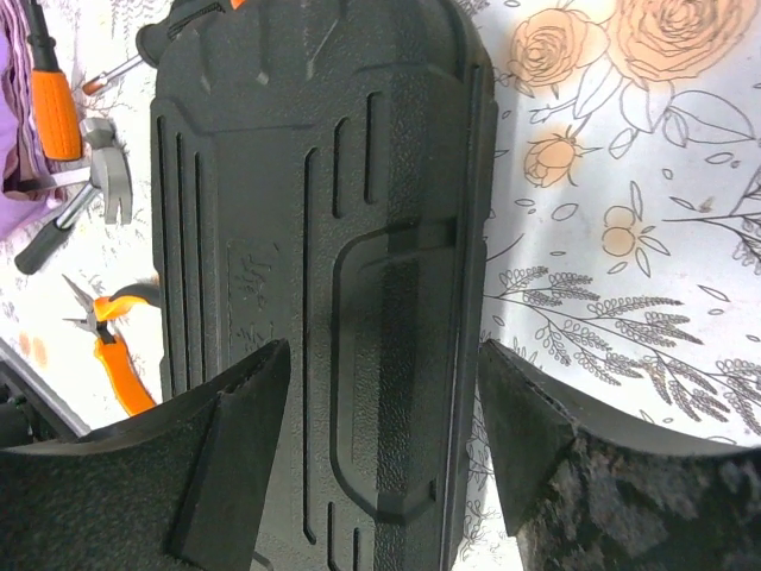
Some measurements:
Input: Compared with panning left, does panning the camera right carry more or less chance of the hammer at <109, 173> blocking the middle of the view? Answer in JSON.
Output: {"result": "less"}
Input: If the picture were flipped upside down, would the orange-handled pliers at <101, 309> be above the hammer at <109, 173>? Answer in JSON.
Output: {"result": "yes"}
